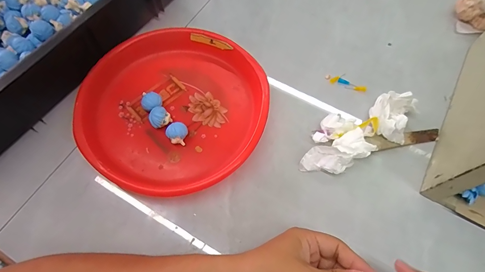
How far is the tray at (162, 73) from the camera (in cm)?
41.1
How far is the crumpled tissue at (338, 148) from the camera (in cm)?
39.0
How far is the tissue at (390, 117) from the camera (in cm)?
40.6
